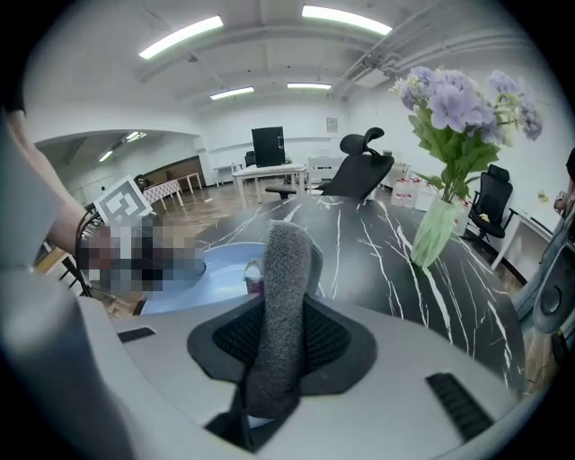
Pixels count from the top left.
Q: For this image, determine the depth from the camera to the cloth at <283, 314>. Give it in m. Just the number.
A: 0.093
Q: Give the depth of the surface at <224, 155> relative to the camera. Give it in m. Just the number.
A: 4.514
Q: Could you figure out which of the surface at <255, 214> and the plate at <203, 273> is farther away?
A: surface at <255, 214>
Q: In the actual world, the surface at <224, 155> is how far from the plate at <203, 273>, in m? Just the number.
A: 5.612
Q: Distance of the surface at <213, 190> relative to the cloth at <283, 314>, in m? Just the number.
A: 5.320
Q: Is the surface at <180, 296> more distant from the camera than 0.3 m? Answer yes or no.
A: no
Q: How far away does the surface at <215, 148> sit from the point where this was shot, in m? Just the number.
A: 4.314
